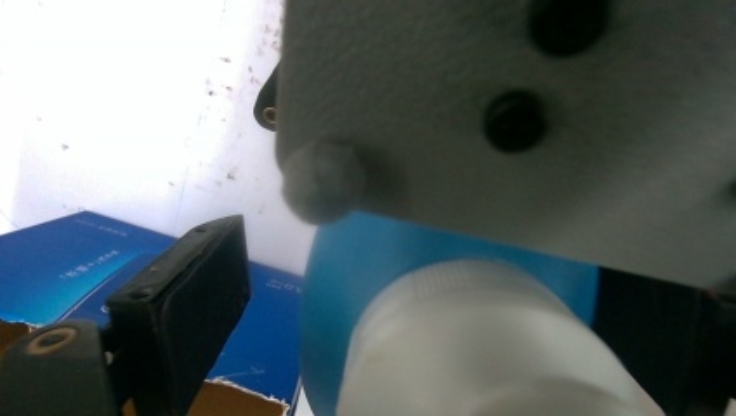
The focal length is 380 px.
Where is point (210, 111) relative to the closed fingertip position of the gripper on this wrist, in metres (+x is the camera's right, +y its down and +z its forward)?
(-0.152, -0.095, 0.227)

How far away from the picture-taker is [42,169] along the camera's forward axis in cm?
35.6

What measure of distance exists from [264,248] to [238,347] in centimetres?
13.3

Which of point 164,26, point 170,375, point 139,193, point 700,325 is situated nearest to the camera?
point 700,325

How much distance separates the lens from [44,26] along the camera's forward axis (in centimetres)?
32.5

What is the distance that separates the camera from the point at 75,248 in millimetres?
296

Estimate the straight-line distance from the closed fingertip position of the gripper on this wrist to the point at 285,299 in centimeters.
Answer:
23.9

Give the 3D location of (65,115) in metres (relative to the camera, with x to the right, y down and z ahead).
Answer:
(-0.279, -0.086, 0.343)

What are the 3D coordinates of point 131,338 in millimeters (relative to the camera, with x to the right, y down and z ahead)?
(-51, 28, 81)

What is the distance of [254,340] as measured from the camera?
0.861 feet

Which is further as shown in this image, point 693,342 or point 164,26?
point 164,26

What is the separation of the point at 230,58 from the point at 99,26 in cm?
11.5

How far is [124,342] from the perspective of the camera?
0.081 meters

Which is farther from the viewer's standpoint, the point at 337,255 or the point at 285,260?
the point at 285,260

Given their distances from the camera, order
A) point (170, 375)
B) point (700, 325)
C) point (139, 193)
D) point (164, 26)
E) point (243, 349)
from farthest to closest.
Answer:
point (139, 193) → point (164, 26) → point (243, 349) → point (170, 375) → point (700, 325)

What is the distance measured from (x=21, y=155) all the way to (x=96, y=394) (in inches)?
16.24

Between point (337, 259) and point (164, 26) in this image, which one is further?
point (164, 26)

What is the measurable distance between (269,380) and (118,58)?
0.998 ft

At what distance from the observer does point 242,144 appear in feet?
1.140

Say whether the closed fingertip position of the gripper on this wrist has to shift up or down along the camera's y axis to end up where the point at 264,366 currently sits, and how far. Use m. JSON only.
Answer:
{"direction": "down", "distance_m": 0.095}

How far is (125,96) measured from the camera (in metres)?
0.338

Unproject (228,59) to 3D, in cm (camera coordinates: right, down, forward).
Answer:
(-12.3, -13.1, 32.9)

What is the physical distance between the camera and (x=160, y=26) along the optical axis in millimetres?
324

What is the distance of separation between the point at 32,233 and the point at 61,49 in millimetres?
163

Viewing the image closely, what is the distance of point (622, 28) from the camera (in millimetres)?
28

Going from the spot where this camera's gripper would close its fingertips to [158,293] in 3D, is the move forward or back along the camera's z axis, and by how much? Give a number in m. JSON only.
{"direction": "back", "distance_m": 0.029}

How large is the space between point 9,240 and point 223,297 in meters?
0.277
